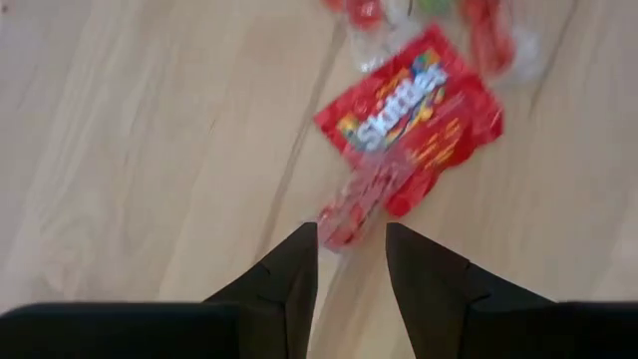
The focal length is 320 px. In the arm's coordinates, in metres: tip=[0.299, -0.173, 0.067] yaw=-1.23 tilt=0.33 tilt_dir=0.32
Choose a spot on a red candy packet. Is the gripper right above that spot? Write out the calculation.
Red candy packet: pixel (422, 110)
Going straight down, the gripper lands at: (338, 214)
Error right in the image ≈ 0.043 m
Error up in the image ≈ 0.057 m
Image right, in the arm's axes = (cos(yaw), sin(yaw)) = (cos(-1.23), sin(-1.23)) = (0.334, -0.942)
Image up, in the arm's axes = (-sin(yaw), cos(yaw)) = (0.942, 0.334)
Move = error right × image right + error up × image up = 0.043 × (0.334, -0.942) + 0.057 × (0.942, 0.334) = (0.068, -0.021) m
Target = tip + move = (0.299, -0.173) + (0.068, -0.021) = (0.367, -0.194) m
Length of the move = √(0.068² + (-0.021)²) = 0.071 m
Lined up (within 0.02 m)? 0.071 ≥ 0.02, so no
